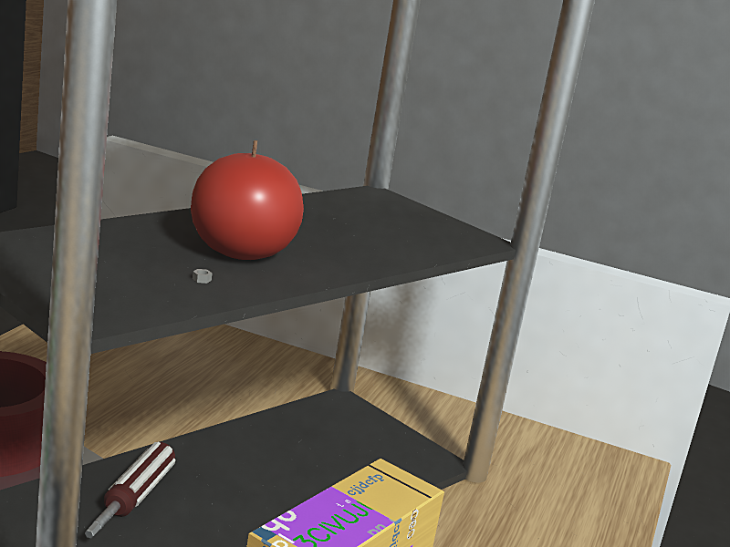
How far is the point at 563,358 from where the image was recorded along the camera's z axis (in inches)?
36.90

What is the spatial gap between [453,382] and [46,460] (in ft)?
1.64

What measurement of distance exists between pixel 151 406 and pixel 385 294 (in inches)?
9.25

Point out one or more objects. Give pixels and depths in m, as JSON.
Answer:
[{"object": "nut", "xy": [202, 275], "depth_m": 0.627}, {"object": "screwdriver", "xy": [135, 484], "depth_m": 0.720}]

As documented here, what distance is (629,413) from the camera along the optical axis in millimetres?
930

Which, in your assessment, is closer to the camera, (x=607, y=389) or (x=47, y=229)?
(x=47, y=229)

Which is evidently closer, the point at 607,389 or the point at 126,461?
the point at 126,461

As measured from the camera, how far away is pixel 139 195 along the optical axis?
3.434ft

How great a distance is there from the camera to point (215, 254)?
676mm

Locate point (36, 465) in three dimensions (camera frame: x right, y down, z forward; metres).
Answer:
(-0.233, 0.136, 0.769)

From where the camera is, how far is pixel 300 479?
795mm

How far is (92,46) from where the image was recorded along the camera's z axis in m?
0.47

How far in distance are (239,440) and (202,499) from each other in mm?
88

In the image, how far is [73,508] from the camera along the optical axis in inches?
21.87

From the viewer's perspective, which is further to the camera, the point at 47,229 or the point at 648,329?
the point at 648,329

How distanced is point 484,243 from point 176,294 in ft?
0.86

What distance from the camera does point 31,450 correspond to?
760mm

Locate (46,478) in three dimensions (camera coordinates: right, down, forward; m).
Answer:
(-0.160, 0.103, 0.545)
